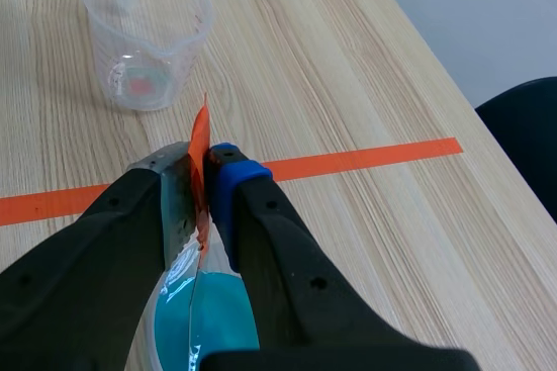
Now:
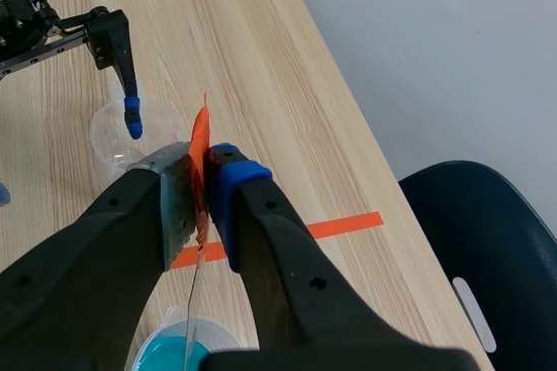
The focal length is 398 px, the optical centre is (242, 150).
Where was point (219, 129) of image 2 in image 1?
[252, 40]
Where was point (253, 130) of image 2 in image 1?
[292, 42]
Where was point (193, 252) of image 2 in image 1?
hidden
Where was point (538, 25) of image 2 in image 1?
out of view
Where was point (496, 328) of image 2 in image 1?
out of view
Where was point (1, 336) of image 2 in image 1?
on the gripper
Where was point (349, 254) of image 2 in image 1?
[427, 184]
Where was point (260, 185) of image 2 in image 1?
on the gripper
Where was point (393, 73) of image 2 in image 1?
[435, 16]
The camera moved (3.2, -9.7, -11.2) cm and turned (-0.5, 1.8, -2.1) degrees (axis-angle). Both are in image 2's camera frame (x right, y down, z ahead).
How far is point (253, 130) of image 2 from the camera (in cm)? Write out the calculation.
Same point in image 1: (292, 42)
Lens distortion: small
Without the rotation = (292, 42) rotated by (0.5, -1.8, 2.1) degrees = (283, 40)
Parallax in y = 40 - 130 = -90 px
Pixels from centre = 40 - 150 = -110 px
Depth = (focal length × move down - pixels from centre × move ahead) / parallax = (398 × (-9.7) - (-110) × (-11.2)) / (-90) = (-3860.6 - 1232) / (-90) = -5092.6 / (-90) = 56.6 cm
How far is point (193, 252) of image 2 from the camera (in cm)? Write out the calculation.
Same point in image 1: hidden, so can't triangulate
Depth by eye ≈ 44.0 cm
